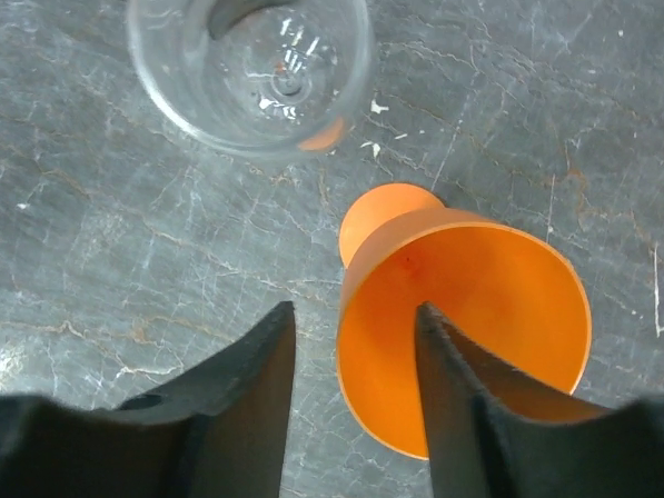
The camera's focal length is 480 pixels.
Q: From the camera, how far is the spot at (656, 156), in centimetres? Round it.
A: 30 cm
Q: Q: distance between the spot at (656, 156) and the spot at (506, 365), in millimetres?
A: 284 mm
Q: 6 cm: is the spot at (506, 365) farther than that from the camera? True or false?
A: true
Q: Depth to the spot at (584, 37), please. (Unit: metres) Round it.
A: 0.28 m
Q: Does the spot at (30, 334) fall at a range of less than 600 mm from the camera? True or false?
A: true
